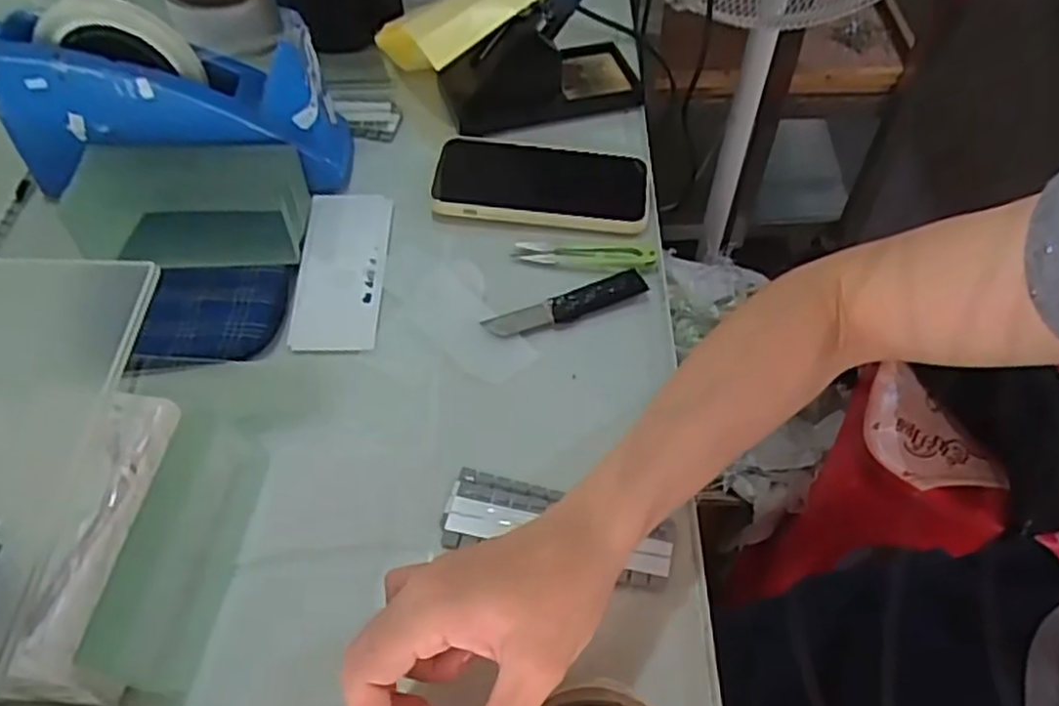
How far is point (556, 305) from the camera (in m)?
0.51
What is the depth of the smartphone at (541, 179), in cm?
56.6
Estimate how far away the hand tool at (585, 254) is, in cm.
54.4
